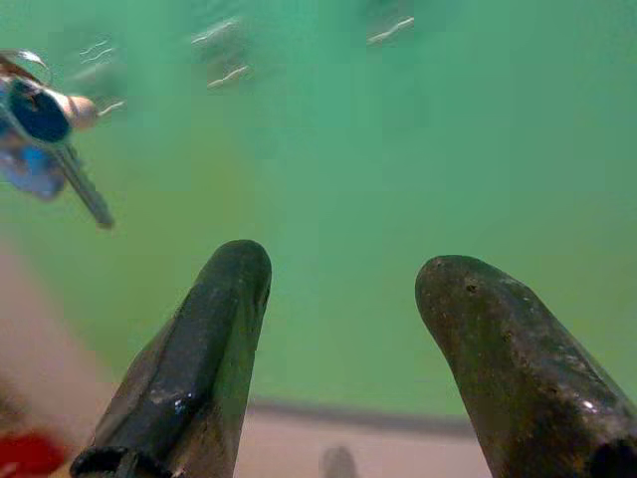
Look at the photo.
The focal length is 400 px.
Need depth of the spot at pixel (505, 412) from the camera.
It's 6.6 centimetres away.
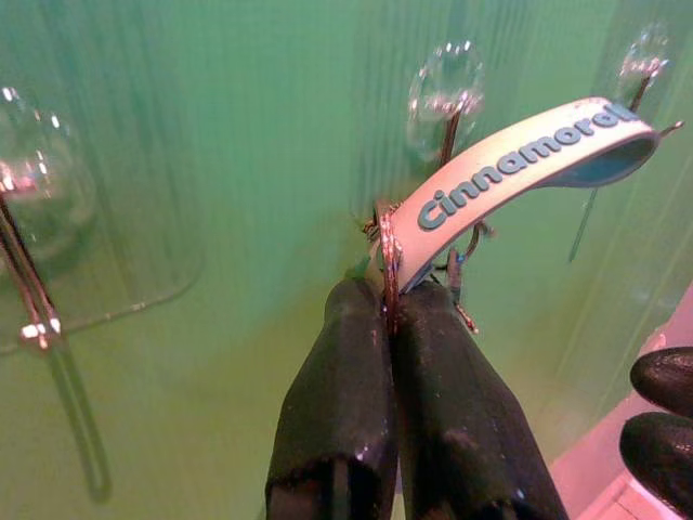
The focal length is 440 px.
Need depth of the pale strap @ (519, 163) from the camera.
It's 8.5 centimetres away.
